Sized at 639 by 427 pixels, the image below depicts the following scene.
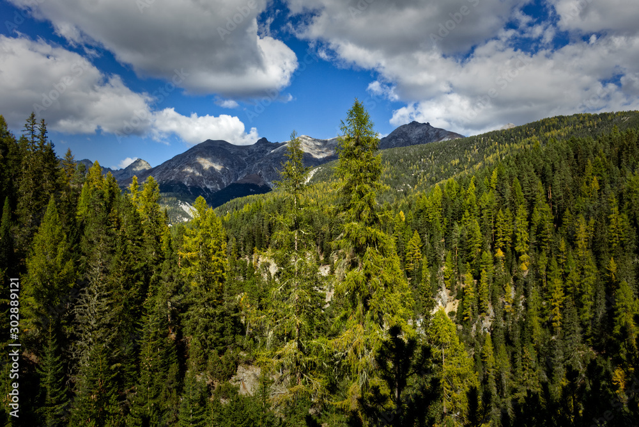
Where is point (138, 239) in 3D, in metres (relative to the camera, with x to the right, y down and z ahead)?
(-20.77, 2.94, 32.41)

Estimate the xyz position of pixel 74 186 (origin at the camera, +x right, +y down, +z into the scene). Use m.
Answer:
(-36.08, -3.95, 41.47)

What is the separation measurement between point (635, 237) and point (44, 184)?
104 meters

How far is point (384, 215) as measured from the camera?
40.0 ft

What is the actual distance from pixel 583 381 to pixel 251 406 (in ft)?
59.8

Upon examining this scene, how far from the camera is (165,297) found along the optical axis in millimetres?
28125

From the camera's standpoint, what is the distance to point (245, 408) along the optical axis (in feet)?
64.2

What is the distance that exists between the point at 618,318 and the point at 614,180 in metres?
48.4

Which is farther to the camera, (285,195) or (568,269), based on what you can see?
(568,269)

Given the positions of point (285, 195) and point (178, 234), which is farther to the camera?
point (178, 234)

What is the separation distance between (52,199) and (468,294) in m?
71.6

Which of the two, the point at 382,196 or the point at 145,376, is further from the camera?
the point at 145,376

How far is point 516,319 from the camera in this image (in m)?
58.3

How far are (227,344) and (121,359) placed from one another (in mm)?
9954

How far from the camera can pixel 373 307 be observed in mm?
11617

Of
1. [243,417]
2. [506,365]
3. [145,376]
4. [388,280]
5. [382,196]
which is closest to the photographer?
[388,280]

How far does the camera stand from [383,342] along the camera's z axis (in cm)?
1040

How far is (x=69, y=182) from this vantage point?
40.6 meters

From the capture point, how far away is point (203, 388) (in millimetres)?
22219

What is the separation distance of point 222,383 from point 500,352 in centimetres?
4874

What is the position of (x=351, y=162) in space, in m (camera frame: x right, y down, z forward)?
(1.39, -2.17, 12.10)

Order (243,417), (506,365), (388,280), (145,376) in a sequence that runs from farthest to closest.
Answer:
(506,365) > (145,376) > (243,417) > (388,280)

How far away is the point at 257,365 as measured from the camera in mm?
14445
